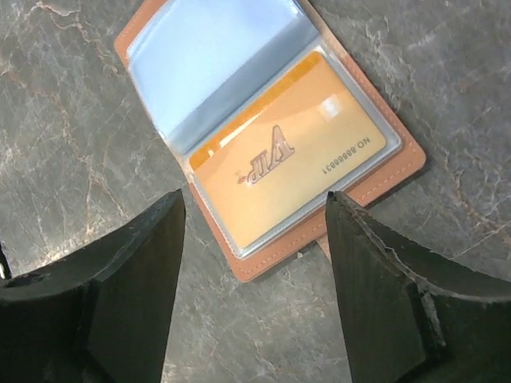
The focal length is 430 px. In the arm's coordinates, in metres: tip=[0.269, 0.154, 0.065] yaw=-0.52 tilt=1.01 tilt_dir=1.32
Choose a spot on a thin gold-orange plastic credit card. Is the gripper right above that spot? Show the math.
Thin gold-orange plastic credit card: at (302, 136)
Where the gripper would land: (294, 195)
Offset right in the image ≈ 0.004 m
Offset up in the image ≈ 0.027 m
Image right, in the arm's axes = (cos(yaw), sin(yaw)) = (cos(-0.52), sin(-0.52)) = (0.868, -0.497)
Image up, in the arm's axes = (-sin(yaw), cos(yaw)) = (0.497, 0.868)
Move = offset right * image right + offset up * image up = 0.004 * (0.868, -0.497) + 0.027 * (0.497, 0.868) = (0.017, 0.021) m
New position = tip + move = (0.269, 0.154) + (0.017, 0.021) = (0.286, 0.175) m
Distance to move = sqrt(0.017^2 + 0.021^2) = 0.027 m
Lined up (within 0.02 m)? 0.027 >= 0.02, so no
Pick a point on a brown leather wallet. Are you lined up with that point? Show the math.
Brown leather wallet: at (404, 162)
Where the gripper would land: (294, 195)
Offset right in the image ≈ 0.047 m
Offset up in the image ≈ 0.014 m
Image right, in the arm's axes = (cos(yaw), sin(yaw)) = (cos(-0.52), sin(-0.52)) = (0.868, -0.497)
Image up, in the arm's axes = (-sin(yaw), cos(yaw)) = (0.497, 0.868)
Move = offset right * image right + offset up * image up = 0.047 * (0.868, -0.497) + 0.014 * (0.497, 0.868) = (0.048, -0.011) m
New position = tip + move = (0.269, 0.154) + (0.048, -0.011) = (0.317, 0.143) m
Distance to move = sqrt(0.048^2 + (-0.011)^2) = 0.049 m
Lined up (within 0.02 m)? 0.049 >= 0.02, so no
